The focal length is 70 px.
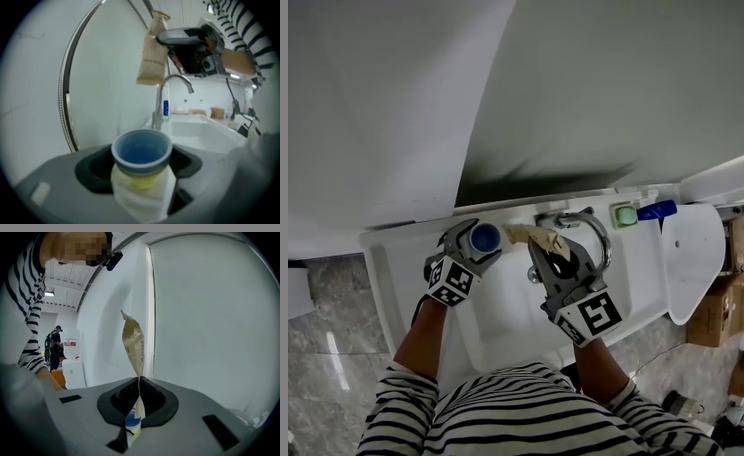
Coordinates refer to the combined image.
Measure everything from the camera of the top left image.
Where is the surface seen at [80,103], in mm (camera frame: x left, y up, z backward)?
(204, 27, -176)

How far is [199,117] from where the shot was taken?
0.53m

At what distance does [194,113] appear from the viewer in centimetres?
191.6

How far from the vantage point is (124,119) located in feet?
1.32

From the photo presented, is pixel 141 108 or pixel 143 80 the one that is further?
pixel 141 108

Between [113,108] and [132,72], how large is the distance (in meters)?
0.36

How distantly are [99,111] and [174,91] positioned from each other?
4604 millimetres

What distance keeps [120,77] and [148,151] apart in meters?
0.41

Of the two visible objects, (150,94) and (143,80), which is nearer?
(143,80)

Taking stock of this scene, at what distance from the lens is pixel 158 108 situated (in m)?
0.25

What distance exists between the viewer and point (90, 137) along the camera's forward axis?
20.5cm

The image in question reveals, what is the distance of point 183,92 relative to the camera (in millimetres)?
3736

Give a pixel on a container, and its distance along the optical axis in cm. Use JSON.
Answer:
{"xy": [140, 152], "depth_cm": 9.6}

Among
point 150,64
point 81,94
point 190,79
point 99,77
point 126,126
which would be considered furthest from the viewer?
point 190,79

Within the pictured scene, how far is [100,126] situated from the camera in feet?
0.82

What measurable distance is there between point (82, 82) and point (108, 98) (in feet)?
0.43

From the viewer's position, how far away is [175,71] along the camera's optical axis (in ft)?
10.78

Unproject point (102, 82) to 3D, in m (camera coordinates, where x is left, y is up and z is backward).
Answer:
(0.169, 0.130, -0.253)
